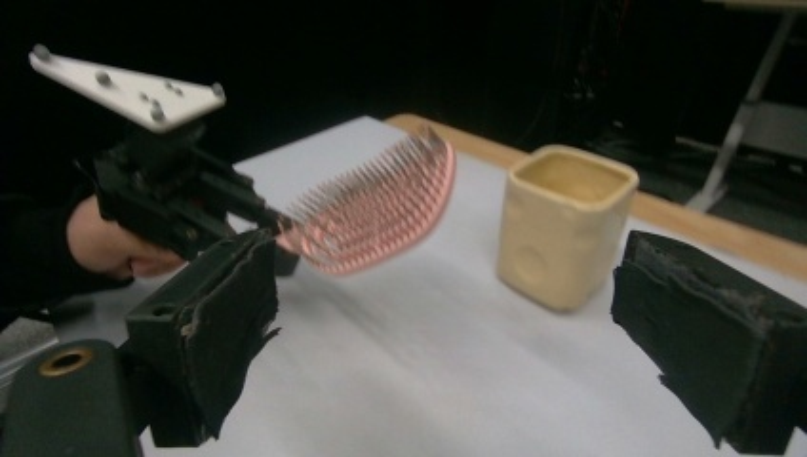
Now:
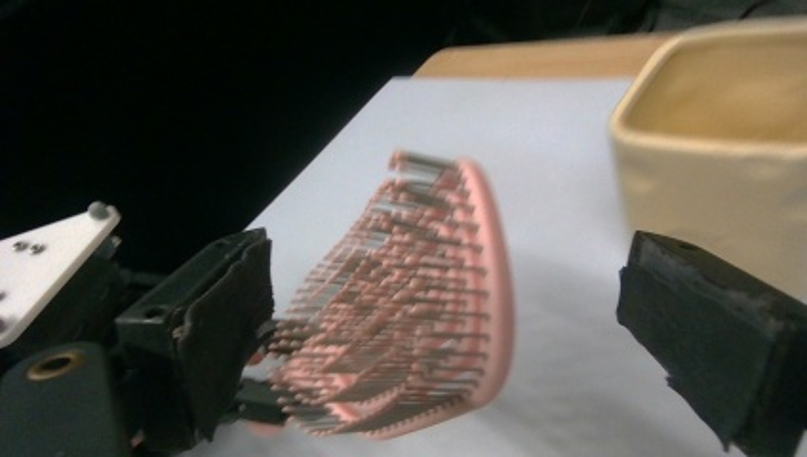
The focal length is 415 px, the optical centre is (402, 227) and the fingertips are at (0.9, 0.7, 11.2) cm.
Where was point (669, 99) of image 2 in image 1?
[544, 181]
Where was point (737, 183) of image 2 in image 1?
[558, 219]
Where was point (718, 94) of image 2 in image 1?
[567, 187]
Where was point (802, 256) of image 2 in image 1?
[578, 276]
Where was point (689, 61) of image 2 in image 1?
[558, 163]
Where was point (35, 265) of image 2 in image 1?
[177, 100]
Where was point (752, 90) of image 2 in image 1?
[582, 191]
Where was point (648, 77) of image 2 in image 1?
[536, 159]
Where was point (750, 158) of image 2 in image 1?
[565, 205]
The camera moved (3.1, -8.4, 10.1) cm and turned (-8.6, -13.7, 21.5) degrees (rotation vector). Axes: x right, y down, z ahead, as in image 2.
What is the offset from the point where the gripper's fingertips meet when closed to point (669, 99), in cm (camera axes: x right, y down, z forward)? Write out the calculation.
Match in image 1: (544, 181)
Lens distortion: small
With the camera's turn undone = (544, 181) rotated by (8.6, 13.7, -21.5) degrees = (628, 30)
Shift in y = 30 - 99 = -69 px
Pixels from centre = 30 - 227 = -197 px
Depth = (focal length * move down - pixels from centre * move ahead) / shift = (415 * (-8.4) - (-197) * 10.1) / (-69) = (-3486 - (-1989.7)) / (-69) = -1496.3 / (-69) = 21.7 cm
Right of the camera: about 14.1 cm
Down from the camera: about -6.8 cm
From the fingertips = (right, down, depth) - fingertips = (14.1, -6.8, 21.7) - (0.9, 0.7, 11.2) = (13.2, -7.5, 10.5) cm
Between the fingers? no
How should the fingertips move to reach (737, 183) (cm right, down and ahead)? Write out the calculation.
Match in image 1: (558, 219)
Lens distortion: small
With the camera's turn undone = (558, 219) rotated by (8.6, 13.7, -21.5) degrees = (660, 65)
Shift in y = 65 - 183 = -118 px
Pixels from centre = 65 - 227 = -162 px
Depth = (focal length * move down - pixels from centre * move ahead) / shift = (415 * (-8.4) - (-162) * 10.1) / (-118) = (-3486 - (-1636.2)) / (-118) = -1849.8 / (-118) = 15.7 cm
Right of the camera = (x - centre x) * depth / focal length = (737 - 402) * 15.7 / 415 = 12.7 cm
Down from the camera = (y - centre y) * depth / focal length = (183 - 227) * 15.7 / 415 = -1.7 cm
From the fingertips = (right, down, depth) - fingertips = (12.7, -1.7, 15.7) - (0.9, 0.7, 11.2) = (11.8, -2.4, 4.5) cm
Between the fingers? no
